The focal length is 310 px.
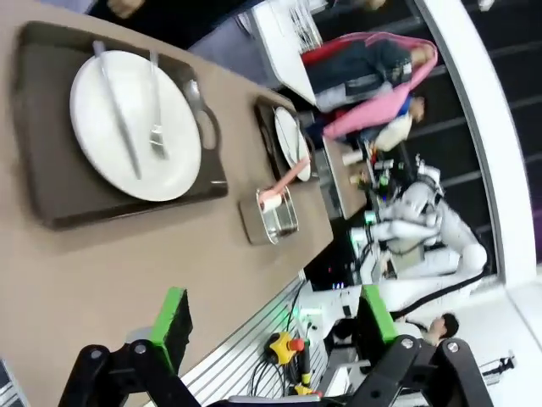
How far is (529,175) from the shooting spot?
340.9 cm

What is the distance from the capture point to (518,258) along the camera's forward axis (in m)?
3.61

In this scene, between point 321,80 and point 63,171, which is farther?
point 321,80

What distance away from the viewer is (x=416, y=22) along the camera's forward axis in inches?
154.67

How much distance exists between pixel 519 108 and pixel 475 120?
0.81 meters

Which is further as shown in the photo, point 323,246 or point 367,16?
point 367,16

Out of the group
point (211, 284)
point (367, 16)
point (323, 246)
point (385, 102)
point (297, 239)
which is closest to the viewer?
point (211, 284)

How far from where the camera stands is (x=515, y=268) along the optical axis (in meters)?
3.65

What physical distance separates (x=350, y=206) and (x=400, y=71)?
1.05m

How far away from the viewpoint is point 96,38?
360 mm

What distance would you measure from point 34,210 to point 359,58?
1.99 metres

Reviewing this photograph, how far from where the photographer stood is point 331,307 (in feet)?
3.48

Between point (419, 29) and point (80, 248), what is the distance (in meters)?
5.33

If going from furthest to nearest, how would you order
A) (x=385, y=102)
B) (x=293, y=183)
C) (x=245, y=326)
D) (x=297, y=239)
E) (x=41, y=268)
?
1. (x=385, y=102)
2. (x=293, y=183)
3. (x=297, y=239)
4. (x=245, y=326)
5. (x=41, y=268)

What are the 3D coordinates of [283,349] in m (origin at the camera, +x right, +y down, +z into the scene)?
(0.038, 0.419, 0.847)

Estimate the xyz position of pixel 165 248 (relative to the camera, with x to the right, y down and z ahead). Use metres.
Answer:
(-0.159, 0.062, 0.447)

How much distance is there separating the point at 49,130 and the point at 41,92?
5.4 cm

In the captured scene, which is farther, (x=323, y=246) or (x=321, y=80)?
(x=321, y=80)

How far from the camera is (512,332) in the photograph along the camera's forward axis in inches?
106.43

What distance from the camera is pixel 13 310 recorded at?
21.9 centimetres

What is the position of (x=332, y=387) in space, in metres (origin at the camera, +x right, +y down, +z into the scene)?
(0.257, 0.744, 1.109)

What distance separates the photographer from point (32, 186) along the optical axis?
0.27 metres

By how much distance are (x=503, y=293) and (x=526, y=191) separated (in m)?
1.59
